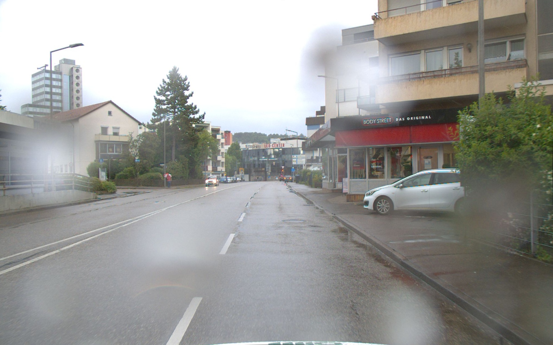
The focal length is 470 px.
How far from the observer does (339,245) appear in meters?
9.97

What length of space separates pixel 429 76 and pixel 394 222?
8.67 meters

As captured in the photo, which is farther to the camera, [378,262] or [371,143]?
[371,143]

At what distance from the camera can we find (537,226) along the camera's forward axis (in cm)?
751

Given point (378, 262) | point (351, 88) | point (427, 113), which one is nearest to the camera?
point (378, 262)

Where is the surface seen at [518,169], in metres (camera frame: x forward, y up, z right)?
(8.23, 0.00, 4.21)

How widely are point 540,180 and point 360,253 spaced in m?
3.34

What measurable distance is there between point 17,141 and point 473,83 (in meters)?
21.8

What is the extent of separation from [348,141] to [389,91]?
2853mm

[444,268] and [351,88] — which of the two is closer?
[444,268]

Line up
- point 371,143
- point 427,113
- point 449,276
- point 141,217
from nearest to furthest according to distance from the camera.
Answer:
1. point 449,276
2. point 141,217
3. point 427,113
4. point 371,143

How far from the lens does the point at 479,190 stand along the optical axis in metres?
9.43

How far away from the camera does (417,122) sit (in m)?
19.8

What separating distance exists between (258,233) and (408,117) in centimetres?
1073

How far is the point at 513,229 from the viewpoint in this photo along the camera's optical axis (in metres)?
8.45

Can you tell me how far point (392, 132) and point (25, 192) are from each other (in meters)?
19.1

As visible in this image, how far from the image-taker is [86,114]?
218ft

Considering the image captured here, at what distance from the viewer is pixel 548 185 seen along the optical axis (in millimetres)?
7178

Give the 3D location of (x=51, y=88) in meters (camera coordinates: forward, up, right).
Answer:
(27.39, 4.58, -13.53)

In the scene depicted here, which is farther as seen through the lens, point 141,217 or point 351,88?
point 351,88

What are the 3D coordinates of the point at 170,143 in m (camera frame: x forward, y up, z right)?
(68.80, 3.64, -16.29)

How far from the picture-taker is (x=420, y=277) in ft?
22.3

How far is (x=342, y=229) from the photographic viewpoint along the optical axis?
490 inches
